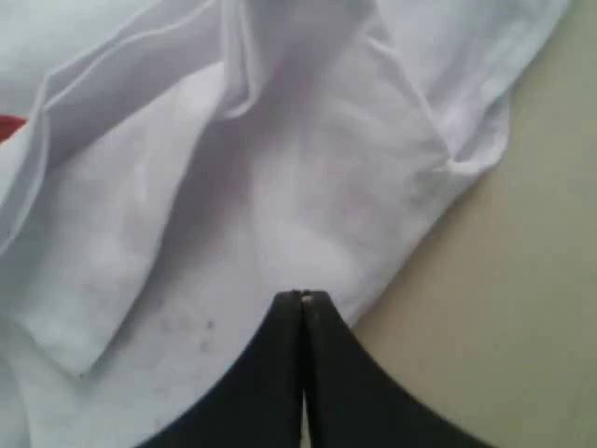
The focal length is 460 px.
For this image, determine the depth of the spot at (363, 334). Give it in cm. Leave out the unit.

17.1

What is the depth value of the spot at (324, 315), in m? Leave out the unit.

0.100

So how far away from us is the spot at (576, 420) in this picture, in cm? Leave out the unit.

15.9

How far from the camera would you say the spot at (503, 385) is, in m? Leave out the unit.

0.163

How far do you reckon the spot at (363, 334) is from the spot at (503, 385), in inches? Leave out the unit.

2.0

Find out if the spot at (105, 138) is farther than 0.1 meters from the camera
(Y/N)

Y

